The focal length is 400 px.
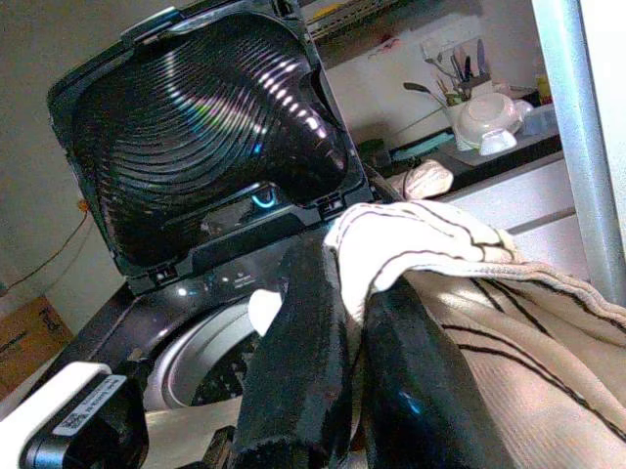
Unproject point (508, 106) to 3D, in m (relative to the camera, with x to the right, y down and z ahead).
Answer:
(0.443, -0.276, 0.887)

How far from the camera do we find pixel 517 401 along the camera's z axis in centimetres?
7.7

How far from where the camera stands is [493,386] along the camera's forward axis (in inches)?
3.13

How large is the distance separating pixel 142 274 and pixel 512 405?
73.3 centimetres

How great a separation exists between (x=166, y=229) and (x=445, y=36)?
119.5cm

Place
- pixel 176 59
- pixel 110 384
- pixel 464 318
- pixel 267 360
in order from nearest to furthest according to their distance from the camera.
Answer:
pixel 267 360 < pixel 464 318 < pixel 110 384 < pixel 176 59

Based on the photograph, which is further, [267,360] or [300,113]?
[300,113]

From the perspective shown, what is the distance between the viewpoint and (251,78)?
61.3cm

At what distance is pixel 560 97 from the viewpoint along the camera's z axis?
0.209 m

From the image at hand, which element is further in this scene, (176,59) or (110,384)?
(176,59)

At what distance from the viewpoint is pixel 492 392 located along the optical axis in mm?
78

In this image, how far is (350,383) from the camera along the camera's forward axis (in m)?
0.060

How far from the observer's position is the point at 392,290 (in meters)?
0.073

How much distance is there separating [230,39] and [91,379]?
22.41 inches

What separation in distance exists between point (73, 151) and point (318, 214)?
1.395 feet

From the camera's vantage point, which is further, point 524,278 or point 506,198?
point 506,198

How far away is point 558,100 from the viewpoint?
0.692 ft

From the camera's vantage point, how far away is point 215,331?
74.7 centimetres

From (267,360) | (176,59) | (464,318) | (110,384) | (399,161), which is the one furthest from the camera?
(399,161)

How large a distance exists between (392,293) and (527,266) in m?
0.043

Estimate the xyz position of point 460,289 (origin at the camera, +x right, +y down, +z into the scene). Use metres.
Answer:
(0.035, 0.014, 0.094)

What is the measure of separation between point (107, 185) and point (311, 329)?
707 mm

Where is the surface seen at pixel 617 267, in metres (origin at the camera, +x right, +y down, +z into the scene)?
(0.172, 0.021, 0.220)
